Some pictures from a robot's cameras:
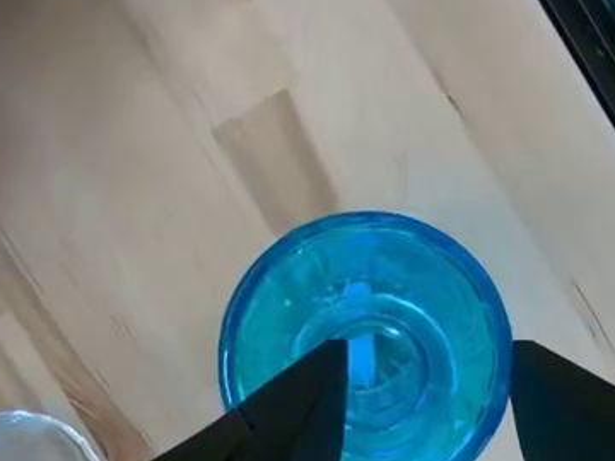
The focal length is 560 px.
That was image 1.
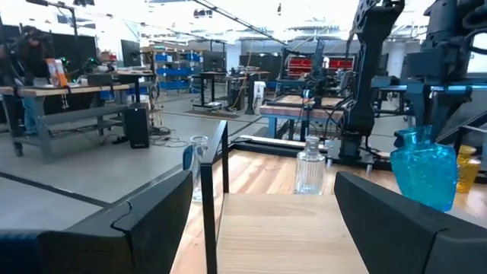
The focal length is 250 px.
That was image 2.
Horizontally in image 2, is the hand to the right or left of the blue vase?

Left

